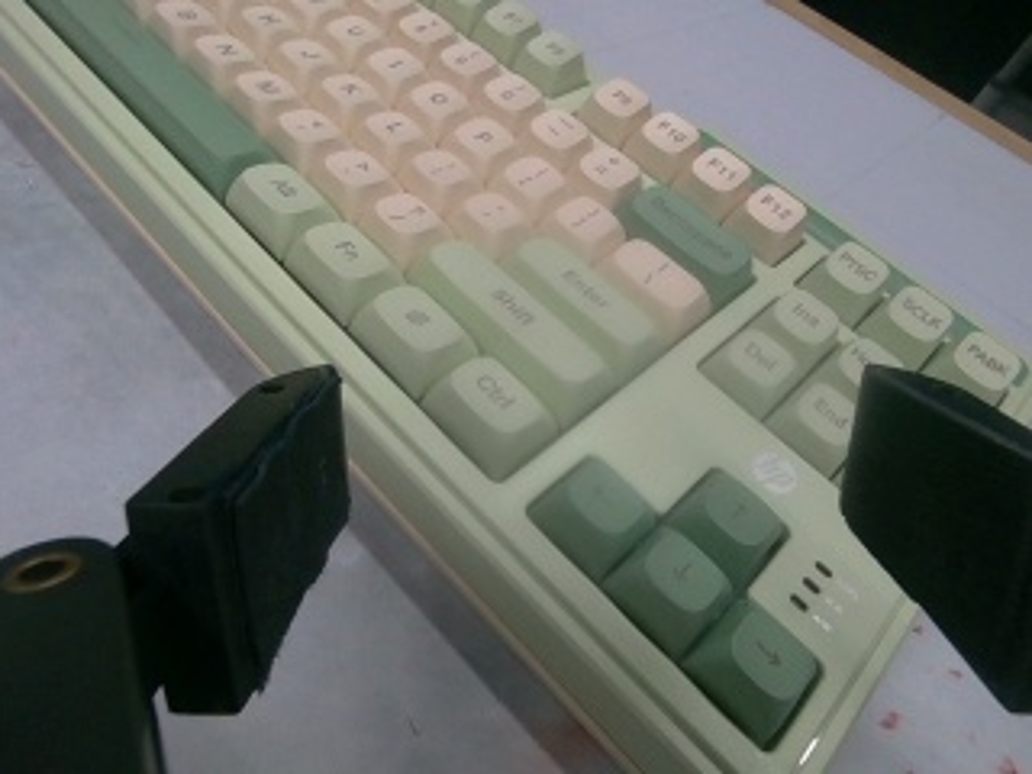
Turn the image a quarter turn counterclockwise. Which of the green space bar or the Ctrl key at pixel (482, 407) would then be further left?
the green space bar

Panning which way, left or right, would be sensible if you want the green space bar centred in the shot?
left

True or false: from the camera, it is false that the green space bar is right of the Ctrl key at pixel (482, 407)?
true

